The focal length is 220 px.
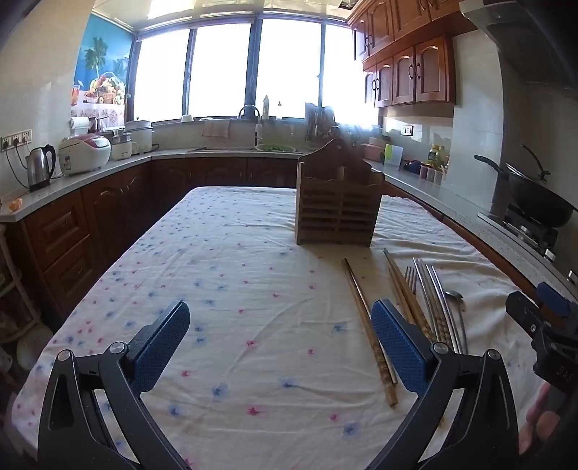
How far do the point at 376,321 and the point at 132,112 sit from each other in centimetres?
267.6

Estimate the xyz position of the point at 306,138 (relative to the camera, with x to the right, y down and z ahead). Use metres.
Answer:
(0.228, -0.794, 1.666)

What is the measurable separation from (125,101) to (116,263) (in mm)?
2393

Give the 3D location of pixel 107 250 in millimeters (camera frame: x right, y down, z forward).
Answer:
(-924, 70, 947)

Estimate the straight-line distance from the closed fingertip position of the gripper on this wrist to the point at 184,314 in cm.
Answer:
5.6

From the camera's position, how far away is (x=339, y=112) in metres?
1.882

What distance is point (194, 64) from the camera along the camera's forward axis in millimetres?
1627

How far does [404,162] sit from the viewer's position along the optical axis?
57.55 inches

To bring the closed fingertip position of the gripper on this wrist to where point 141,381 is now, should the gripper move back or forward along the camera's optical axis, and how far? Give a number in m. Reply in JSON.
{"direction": "back", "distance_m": 0.074}

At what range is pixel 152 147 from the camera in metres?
1.686

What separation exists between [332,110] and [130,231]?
5.862 ft

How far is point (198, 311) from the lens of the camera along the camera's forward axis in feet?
0.742

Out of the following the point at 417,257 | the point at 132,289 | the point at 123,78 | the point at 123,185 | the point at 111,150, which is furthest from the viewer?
the point at 123,78

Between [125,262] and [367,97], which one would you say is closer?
[125,262]

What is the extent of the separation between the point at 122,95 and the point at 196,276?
2459mm

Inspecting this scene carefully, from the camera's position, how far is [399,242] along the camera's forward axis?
41.3cm

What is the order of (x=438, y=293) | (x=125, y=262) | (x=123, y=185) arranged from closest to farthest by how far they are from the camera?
(x=438, y=293), (x=125, y=262), (x=123, y=185)

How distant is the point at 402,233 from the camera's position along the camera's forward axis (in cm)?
45.9

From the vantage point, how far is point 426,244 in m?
0.404

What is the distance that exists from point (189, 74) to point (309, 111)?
1.281 m

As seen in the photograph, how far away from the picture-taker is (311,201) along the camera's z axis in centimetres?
35.8

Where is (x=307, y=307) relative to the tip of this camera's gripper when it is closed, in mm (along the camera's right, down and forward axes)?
(34, 46, 116)

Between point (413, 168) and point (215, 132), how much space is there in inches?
64.14

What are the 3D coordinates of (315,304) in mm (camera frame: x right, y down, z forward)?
(44, 79, 252)

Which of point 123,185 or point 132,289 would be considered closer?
point 132,289

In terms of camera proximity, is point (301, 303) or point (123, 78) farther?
point (123, 78)

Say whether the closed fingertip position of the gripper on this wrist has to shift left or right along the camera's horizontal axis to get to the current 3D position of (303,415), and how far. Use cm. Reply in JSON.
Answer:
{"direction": "right", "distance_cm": 2.0}
